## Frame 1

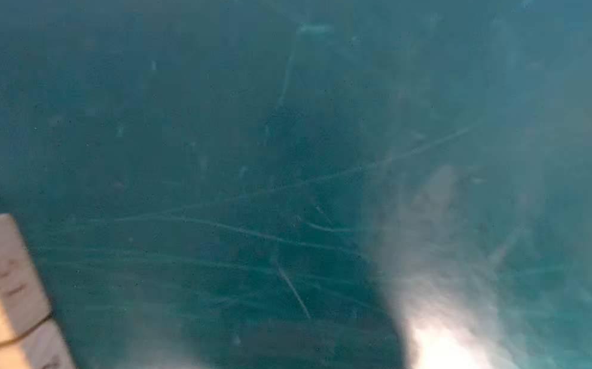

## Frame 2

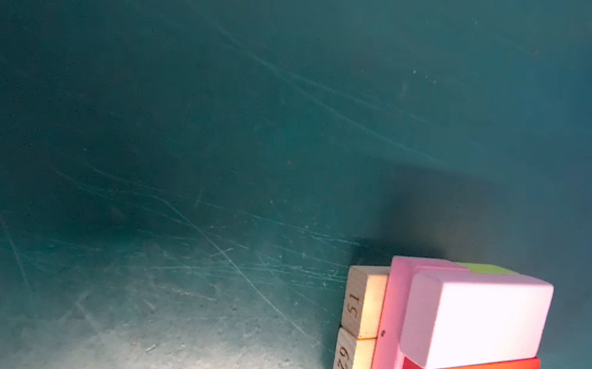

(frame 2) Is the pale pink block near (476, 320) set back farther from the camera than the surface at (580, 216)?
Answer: nope
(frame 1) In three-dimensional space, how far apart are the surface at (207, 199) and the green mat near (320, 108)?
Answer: 34 mm
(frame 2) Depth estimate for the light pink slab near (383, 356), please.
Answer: 147 mm
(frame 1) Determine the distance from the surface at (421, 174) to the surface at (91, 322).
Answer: 91 mm
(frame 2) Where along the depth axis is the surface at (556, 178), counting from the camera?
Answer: 205 mm
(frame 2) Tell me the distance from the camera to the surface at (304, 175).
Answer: 150 mm
